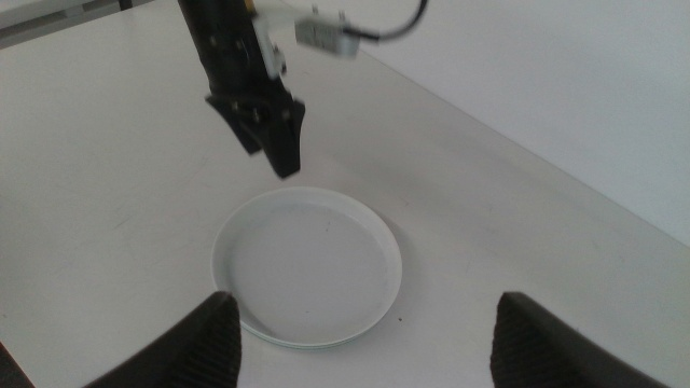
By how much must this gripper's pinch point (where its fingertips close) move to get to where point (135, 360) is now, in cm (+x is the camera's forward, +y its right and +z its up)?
(-3.6, -4.2, 0.3)

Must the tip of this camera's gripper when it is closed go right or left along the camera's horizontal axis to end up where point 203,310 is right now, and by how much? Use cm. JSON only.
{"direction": "left", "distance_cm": 3.6}

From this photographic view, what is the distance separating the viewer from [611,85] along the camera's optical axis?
560 mm

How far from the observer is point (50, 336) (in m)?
0.429

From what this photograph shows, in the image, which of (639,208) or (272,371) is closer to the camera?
(272,371)

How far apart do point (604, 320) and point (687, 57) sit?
11.05 inches

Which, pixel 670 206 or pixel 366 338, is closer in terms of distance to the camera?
pixel 366 338

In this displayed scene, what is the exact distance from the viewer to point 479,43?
0.644m

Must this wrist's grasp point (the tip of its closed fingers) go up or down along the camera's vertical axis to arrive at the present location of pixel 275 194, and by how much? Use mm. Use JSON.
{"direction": "up", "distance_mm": 30}

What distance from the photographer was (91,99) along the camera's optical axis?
0.632 m

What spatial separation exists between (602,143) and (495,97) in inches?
5.81

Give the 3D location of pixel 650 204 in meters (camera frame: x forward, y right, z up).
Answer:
(0.603, 0.376, -0.014)

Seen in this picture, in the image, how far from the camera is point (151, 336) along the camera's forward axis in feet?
1.443

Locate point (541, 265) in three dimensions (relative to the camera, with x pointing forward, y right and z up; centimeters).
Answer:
(54.7, 21.9, -8.1)

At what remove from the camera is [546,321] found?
9.8 cm

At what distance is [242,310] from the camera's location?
1.515 ft

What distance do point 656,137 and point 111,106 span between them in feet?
2.158

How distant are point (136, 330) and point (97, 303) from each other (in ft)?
0.158

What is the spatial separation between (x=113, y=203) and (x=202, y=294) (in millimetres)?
153

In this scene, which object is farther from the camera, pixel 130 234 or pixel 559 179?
pixel 559 179

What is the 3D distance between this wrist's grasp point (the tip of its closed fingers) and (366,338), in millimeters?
362

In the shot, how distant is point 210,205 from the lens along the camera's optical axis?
0.546 meters

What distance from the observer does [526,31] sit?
59.3 centimetres

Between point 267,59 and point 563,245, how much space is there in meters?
0.398

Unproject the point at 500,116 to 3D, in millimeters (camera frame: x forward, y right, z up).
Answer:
(683, 217, 106)

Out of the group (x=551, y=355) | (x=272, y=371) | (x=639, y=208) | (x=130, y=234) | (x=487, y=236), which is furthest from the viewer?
(x=639, y=208)

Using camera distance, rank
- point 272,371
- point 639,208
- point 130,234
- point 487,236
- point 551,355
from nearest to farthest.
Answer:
point 551,355, point 272,371, point 130,234, point 487,236, point 639,208
